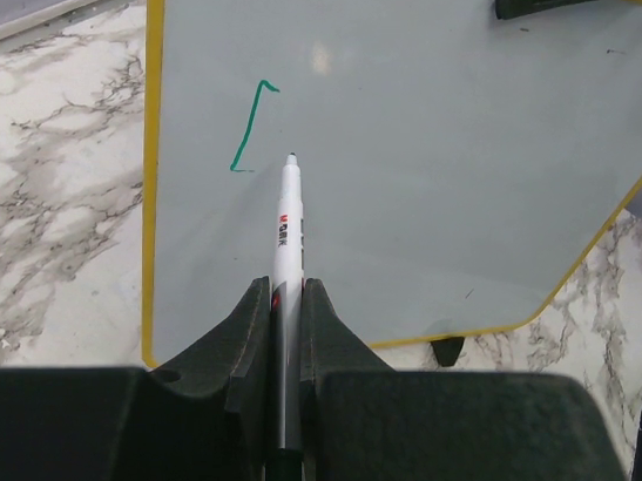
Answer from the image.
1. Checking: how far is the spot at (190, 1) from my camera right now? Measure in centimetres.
17.1 centimetres
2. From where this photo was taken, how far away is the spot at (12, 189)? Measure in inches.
14.5 inches
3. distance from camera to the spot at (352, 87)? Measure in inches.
8.6 inches
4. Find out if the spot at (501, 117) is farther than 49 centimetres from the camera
No
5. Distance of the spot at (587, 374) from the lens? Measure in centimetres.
45.9 centimetres
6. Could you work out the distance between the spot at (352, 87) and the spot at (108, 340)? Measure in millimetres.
254 millimetres
